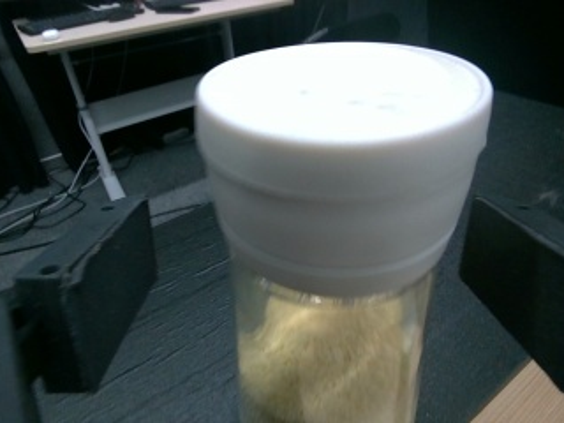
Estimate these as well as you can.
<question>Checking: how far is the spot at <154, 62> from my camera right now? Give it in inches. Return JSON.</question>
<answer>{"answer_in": 76.5}</answer>
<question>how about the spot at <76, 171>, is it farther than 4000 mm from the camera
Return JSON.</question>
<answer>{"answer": false}</answer>
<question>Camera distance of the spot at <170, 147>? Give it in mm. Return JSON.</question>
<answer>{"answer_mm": 2169}</answer>
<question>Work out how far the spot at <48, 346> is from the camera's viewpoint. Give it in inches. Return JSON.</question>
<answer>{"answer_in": 2.6}</answer>
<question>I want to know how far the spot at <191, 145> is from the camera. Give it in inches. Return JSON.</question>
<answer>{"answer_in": 85.5}</answer>
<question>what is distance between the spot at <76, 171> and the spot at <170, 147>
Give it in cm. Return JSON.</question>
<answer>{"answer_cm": 50.5}</answer>
